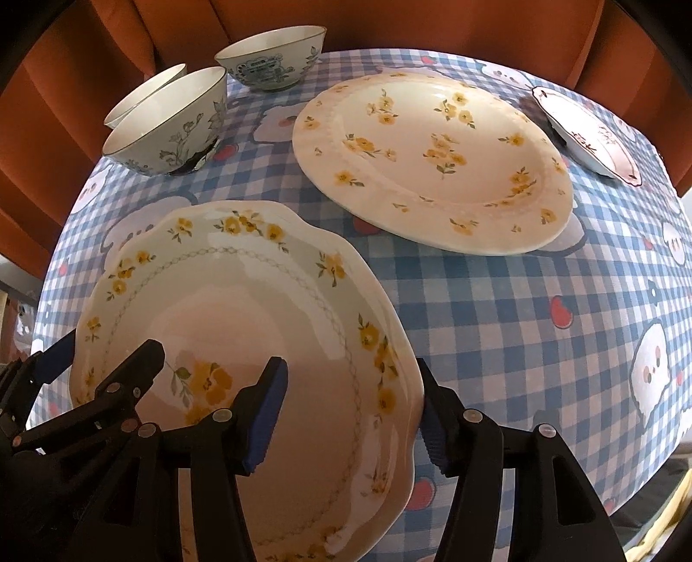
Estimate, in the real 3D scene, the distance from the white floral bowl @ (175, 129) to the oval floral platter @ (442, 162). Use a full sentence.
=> The estimated distance from the oval floral platter @ (442, 162) to the white floral bowl @ (175, 129) is 7.6 inches.
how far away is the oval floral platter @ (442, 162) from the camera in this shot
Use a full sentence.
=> The distance from the camera to the oval floral platter @ (442, 162) is 6.6 inches.
